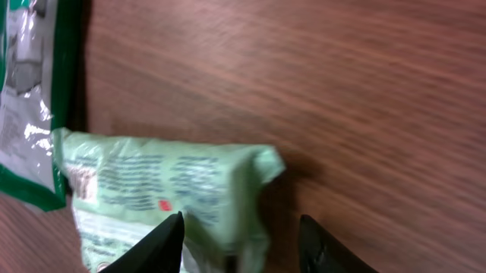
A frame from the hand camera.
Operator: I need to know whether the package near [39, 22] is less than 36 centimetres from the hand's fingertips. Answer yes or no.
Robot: Yes
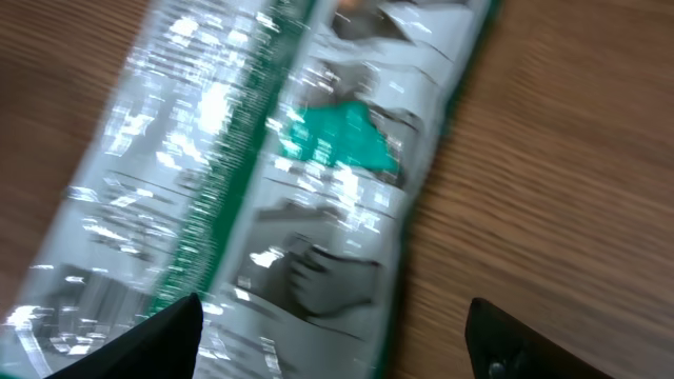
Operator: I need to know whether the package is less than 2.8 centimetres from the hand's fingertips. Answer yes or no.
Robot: No
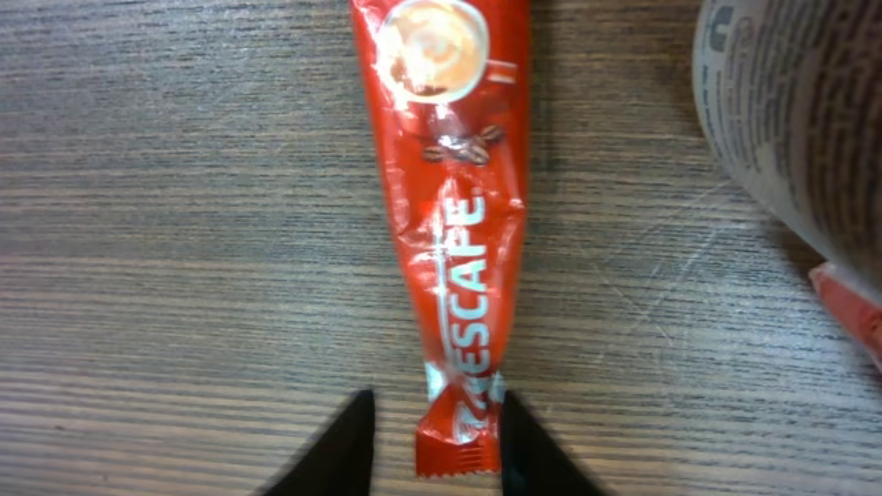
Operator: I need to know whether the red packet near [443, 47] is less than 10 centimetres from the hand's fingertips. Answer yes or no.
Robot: Yes
